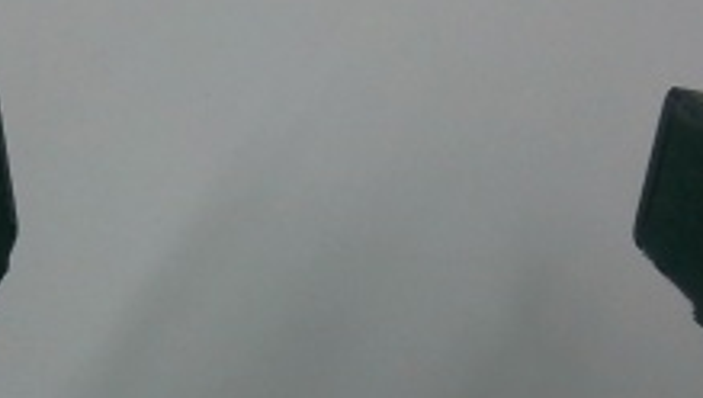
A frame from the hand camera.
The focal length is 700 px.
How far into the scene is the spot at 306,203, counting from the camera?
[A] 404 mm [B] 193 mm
B
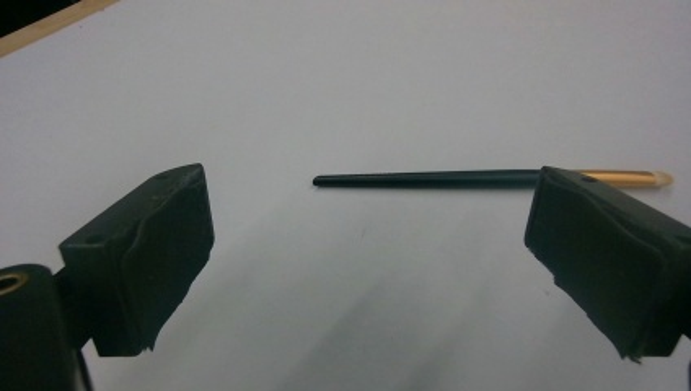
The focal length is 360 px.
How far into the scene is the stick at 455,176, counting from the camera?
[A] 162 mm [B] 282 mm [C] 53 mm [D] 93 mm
A
